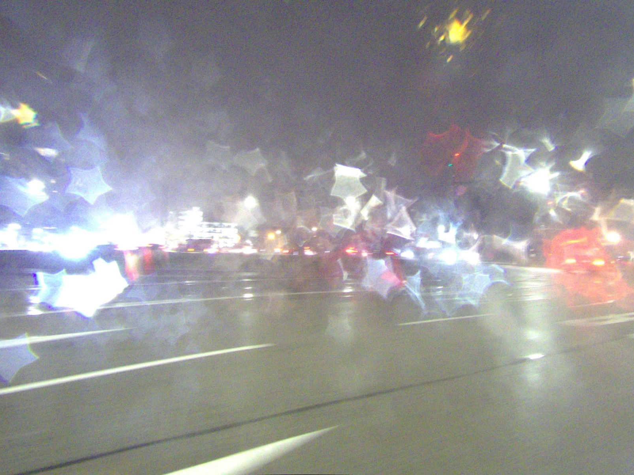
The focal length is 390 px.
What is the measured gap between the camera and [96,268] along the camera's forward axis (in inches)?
560

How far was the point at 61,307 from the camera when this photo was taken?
7.43 metres

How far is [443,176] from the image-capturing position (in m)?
27.2

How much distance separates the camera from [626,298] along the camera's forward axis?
11.9m

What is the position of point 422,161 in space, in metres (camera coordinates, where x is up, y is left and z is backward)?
(5.17, -7.40, -27.83)

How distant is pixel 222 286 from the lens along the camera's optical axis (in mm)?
11404

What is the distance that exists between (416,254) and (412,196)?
398cm

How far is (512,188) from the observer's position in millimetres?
25651

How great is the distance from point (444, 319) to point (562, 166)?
71.1 ft

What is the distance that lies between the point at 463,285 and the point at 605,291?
4.91 meters

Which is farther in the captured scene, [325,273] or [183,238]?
[183,238]

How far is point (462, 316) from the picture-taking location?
813 cm

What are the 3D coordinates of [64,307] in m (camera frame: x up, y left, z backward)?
(-1.30, 4.89, -7.40)

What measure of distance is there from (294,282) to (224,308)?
5045 mm

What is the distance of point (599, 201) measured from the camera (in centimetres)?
7842

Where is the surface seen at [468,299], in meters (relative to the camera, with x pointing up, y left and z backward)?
(-1.59, -4.01, -10.45)

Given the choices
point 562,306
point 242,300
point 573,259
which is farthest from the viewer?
point 573,259

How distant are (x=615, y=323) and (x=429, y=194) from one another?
66.6 feet

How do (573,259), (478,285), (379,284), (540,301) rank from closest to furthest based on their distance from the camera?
(540,301)
(379,284)
(478,285)
(573,259)

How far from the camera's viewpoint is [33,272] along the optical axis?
528 inches

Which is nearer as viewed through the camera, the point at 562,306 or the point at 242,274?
the point at 562,306

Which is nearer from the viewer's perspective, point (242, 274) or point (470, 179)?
point (242, 274)

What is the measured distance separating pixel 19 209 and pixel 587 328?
1933 centimetres
